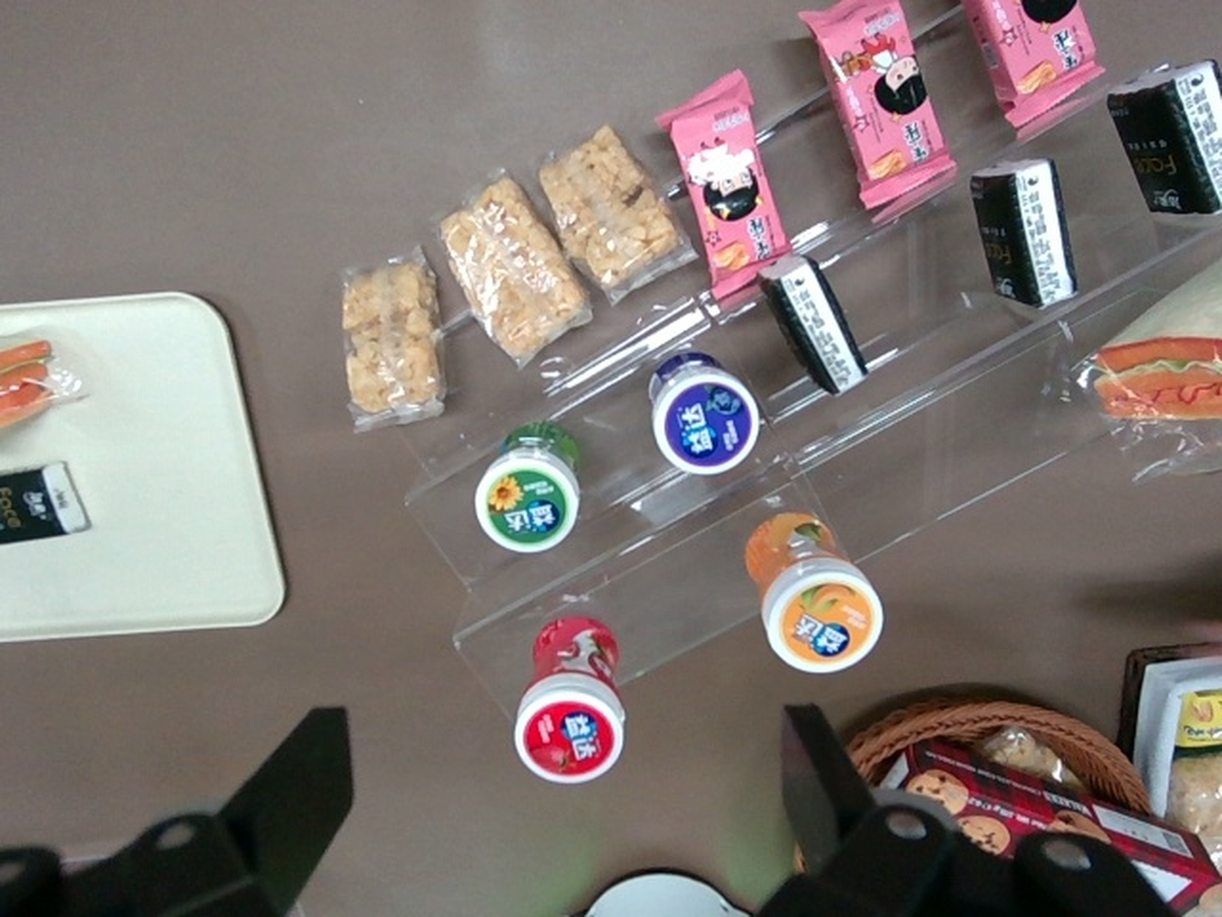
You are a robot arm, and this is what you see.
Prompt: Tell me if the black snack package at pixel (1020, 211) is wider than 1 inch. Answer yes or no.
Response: yes

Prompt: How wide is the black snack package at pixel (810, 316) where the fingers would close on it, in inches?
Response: Around 1.3 inches, I'd say.

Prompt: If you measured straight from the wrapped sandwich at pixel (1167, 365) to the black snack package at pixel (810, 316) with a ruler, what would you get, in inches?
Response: They're about 7.4 inches apart.

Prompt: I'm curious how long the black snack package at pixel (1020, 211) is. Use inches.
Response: I'd put the black snack package at pixel (1020, 211) at 3.0 inches.

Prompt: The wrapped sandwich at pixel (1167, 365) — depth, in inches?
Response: I'd estimate 15.1 inches.

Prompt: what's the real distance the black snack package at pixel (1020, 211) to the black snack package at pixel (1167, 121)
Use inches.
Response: Roughly 3.5 inches in a straight line.

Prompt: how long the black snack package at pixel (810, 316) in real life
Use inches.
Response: About 3.2 inches.

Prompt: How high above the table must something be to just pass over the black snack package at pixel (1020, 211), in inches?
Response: Its top is 5.6 inches up.

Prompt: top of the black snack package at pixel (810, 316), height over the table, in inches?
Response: It reaches 5.7 inches.

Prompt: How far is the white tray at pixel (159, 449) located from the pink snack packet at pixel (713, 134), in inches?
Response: About 18.4 inches apart.

